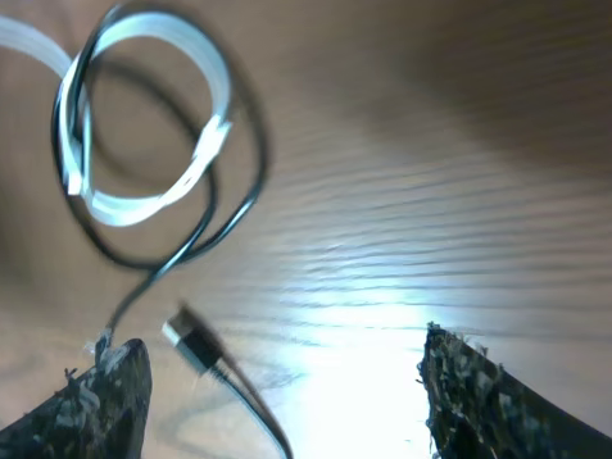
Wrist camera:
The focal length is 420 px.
Is the spot at pixel 276,139 or is the spot at pixel 132,244 the farther one from the camera? Reply in plain English. -> The spot at pixel 132,244 is the farther one.
Is distance camera to the spot at pixel 508,209 smaller than 10 centimeters? Reply YES or NO. -> NO.
I'm wondering how far the spot at pixel 23,33 is from the spot at pixel 601,96. Reply in plain English. -> Roughly 28.1 centimeters in a straight line.
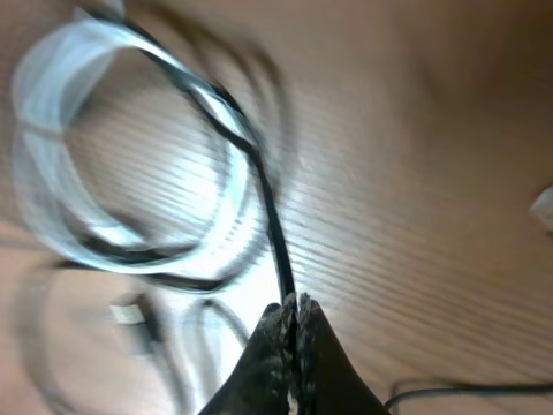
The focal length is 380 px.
Is the spot at pixel 290,314 or is the spot at pixel 252,159 the farther one from the camera? Reply in plain English. -> The spot at pixel 252,159 is the farther one.
Is distance camera to the spot at pixel 380,158 smaller than 6 centimeters? Reply YES or NO. -> NO.
I'm wondering how far the spot at pixel 252,159 is from the spot at pixel 250,170. Reply in plain English. -> Roughly 0.5 centimeters in a straight line.
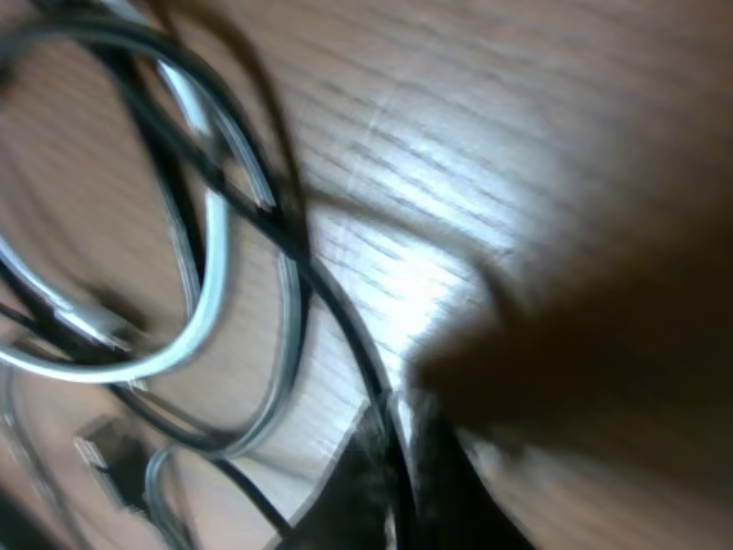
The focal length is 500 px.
Is the spot at pixel 510,191 or is the spot at pixel 95,517 the farther one from the camera? Reply in plain English. -> The spot at pixel 95,517 is the farther one.
Is distance camera to the spot at pixel 654,329 smaller than 10 centimeters? Reply YES or NO. -> YES.
I'm wondering how far the spot at pixel 471,452 is from the spot at pixel 510,191. Reply in plain English. -> Roughly 5.6 centimeters in a straight line.
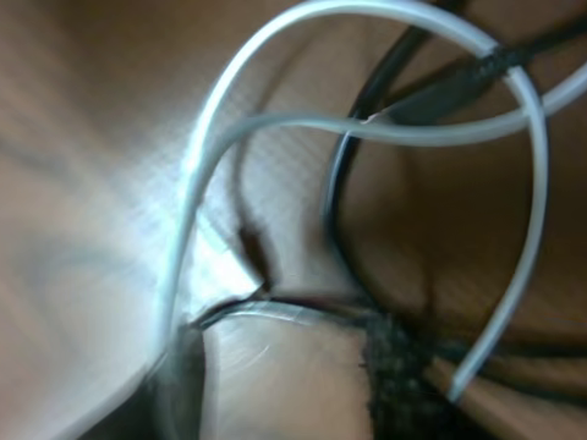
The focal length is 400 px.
Is distance camera to the spot at pixel 176,257 smaller than 30 centimeters? Reply YES or NO. -> YES.
I'm wondering how far the spot at pixel 461,287 is from the spot at pixel 92,131. Reply in plain English. -> Roughly 12.7 centimeters in a straight line.
